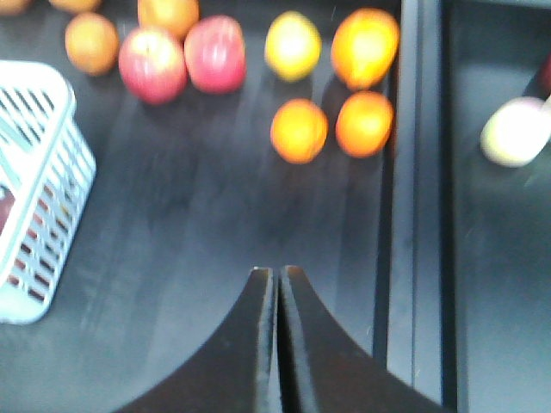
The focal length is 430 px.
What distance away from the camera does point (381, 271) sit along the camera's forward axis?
0.494 metres

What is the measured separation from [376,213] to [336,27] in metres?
0.346

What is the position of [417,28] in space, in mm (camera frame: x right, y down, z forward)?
(203, -238, 623)

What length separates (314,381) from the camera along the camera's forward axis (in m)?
0.066

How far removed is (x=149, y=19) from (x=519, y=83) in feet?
1.871

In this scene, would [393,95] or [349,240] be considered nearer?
[349,240]

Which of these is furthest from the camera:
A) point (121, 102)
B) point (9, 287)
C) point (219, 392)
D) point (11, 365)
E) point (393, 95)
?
point (121, 102)

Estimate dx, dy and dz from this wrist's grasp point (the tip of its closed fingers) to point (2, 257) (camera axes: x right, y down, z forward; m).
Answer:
(-0.242, 0.027, 0.260)

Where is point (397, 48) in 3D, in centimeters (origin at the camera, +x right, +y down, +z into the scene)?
(17.3, -20.8, 61.7)

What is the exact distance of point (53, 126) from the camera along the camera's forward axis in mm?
448

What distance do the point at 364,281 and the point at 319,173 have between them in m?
0.159

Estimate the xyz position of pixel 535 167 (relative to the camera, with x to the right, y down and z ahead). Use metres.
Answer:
(0.354, -0.035, 0.589)

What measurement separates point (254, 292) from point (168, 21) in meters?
0.630

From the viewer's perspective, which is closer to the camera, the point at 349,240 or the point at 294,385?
the point at 294,385

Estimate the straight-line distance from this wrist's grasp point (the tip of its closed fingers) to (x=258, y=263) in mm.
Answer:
410

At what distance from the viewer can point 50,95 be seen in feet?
1.610

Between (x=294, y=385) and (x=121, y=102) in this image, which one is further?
(x=121, y=102)

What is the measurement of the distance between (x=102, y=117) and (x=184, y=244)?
24.9 centimetres

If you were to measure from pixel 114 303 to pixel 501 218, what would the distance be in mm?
490

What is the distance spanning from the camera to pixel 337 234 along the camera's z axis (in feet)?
1.778

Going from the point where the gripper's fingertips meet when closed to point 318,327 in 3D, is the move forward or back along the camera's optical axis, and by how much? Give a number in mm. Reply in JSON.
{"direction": "back", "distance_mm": 35}

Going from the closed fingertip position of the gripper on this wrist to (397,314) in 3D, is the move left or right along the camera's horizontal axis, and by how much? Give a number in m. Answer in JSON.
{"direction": "right", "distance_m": 0.121}

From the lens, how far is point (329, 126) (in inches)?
24.47

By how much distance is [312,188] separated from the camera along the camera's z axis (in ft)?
1.887

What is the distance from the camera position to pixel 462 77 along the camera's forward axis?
67.0 cm

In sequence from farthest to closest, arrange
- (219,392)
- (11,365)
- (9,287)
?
(11,365), (9,287), (219,392)

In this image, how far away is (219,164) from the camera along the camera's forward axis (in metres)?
0.596
